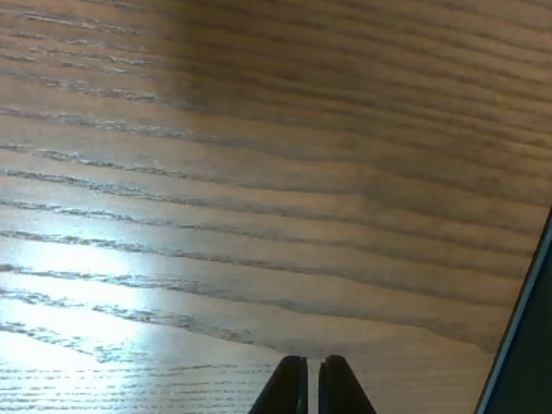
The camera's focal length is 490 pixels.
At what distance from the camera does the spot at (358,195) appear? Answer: Around 178 millimeters.
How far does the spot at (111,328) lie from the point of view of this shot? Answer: Close to 177 millimeters.
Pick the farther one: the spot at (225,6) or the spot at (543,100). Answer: The spot at (543,100) is farther.
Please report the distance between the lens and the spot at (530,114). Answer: It's about 180 millimeters away.
